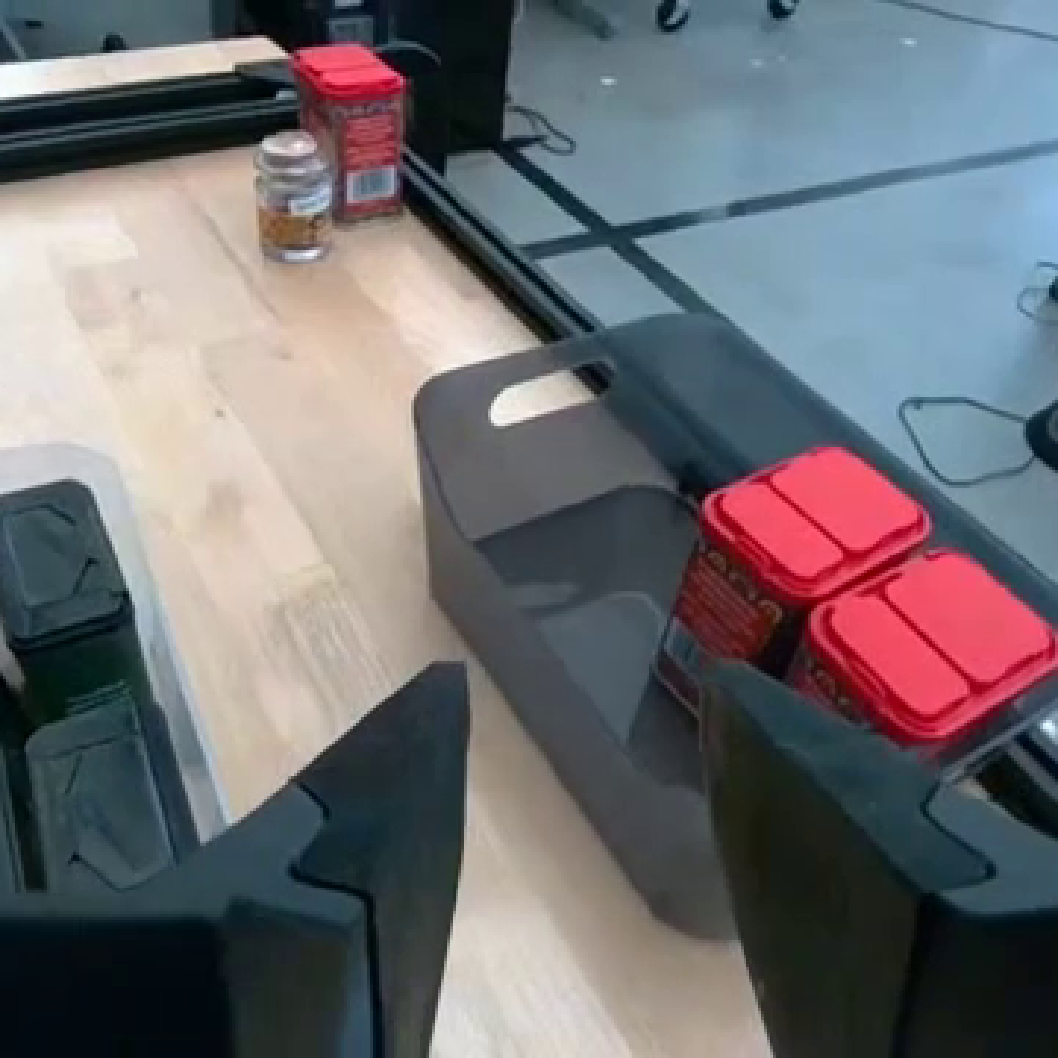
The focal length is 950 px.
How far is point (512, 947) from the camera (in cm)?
27.6
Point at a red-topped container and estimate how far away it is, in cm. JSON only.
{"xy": [812, 524], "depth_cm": 28.9}
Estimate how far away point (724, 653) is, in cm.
30.5
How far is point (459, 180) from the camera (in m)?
2.553
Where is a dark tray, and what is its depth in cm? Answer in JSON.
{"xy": [562, 489], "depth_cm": 40.6}
